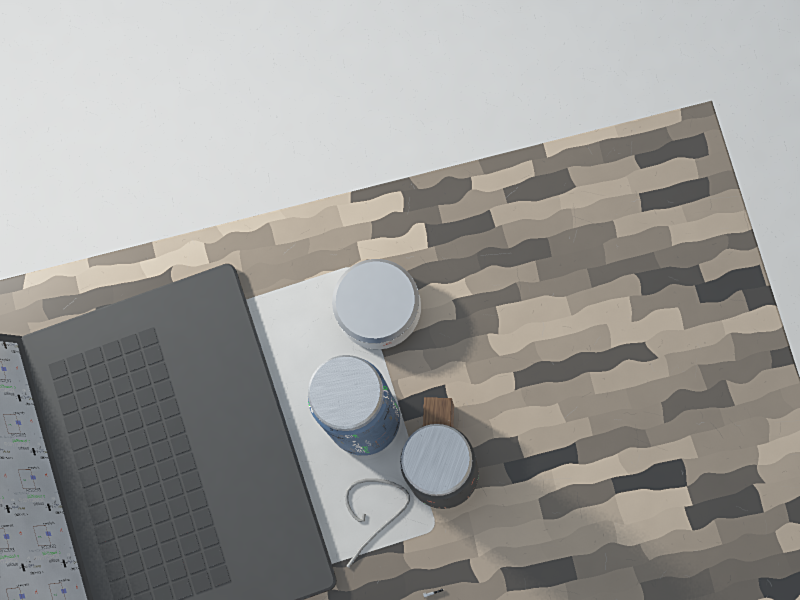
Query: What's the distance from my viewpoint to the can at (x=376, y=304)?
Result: approx. 1.37 m
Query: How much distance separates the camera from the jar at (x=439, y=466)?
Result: approx. 1.26 m
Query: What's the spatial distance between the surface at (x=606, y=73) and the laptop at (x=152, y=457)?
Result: approx. 1.27 m
